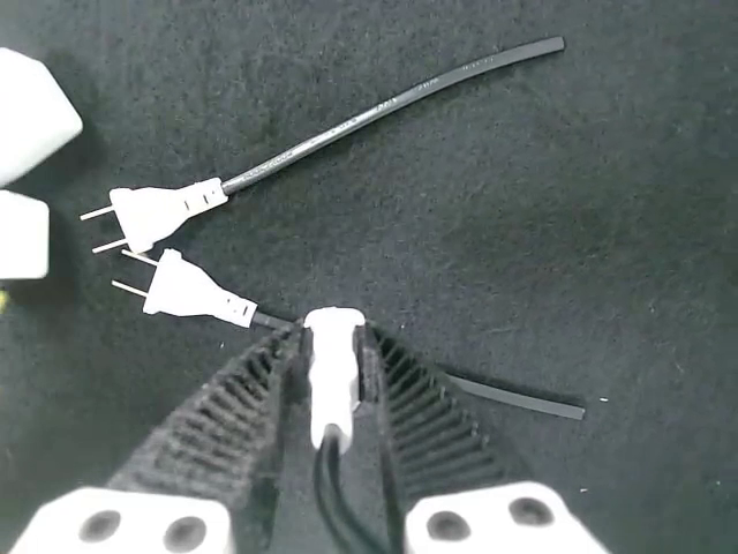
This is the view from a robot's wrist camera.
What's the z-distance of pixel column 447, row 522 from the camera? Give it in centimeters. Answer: Somewhere near 7.6 cm.
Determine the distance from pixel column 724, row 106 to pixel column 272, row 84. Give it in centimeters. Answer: Just about 15.5 cm.
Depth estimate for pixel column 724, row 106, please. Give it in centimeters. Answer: I'd say 17.8 cm.
